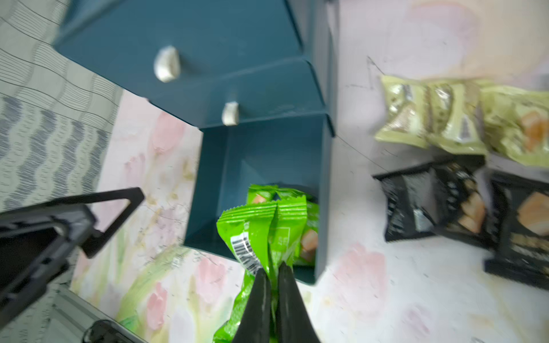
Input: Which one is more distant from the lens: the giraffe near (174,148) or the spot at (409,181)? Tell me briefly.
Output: I can't answer that: there isn't a giraffe in the photo.
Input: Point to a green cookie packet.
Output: (255,234)
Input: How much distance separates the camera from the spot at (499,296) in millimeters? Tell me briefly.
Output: Depth: 171 millimetres.
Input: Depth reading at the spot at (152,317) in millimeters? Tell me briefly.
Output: 339 millimetres from the camera.
